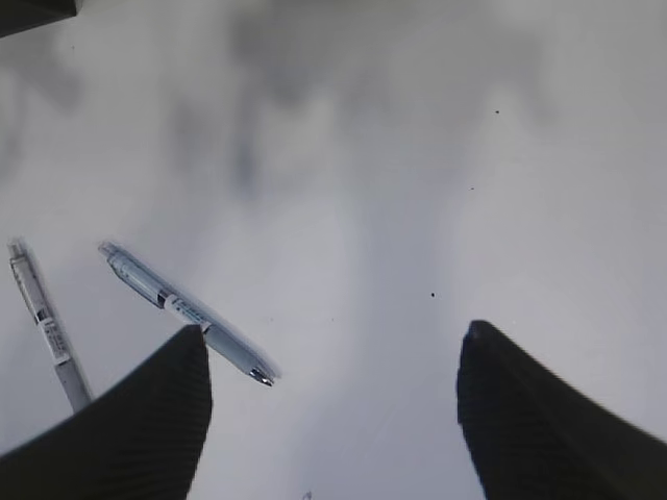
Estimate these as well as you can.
Along the viewing direction, how far away is the spot at pixel 612,256?
A) 40.9 cm B) 62.6 cm C) 26.7 cm D) 95.7 cm

C

Give me the depth of the spot at pixel 332,58.
A) 6.4 cm B) 29.3 cm C) 13.7 cm

B

how about the spot at pixel 279,282, is it farther than 80 cm from the camera
A) No B) Yes

A

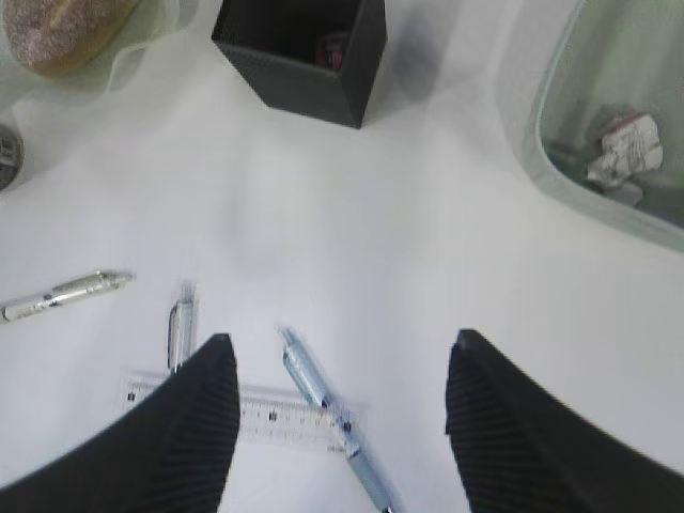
Along the viewing direction, how far away is the spot at pixel 268,457?
A) 76.8 cm B) 36.0 cm

B

Give me the depth of the spot at pixel 246,362.
A) 36.7 cm B) 8.7 cm C) 17.8 cm

A

how about the spot at pixel 589,157, is it farther than 20 cm from the camera
A) Yes B) No

A

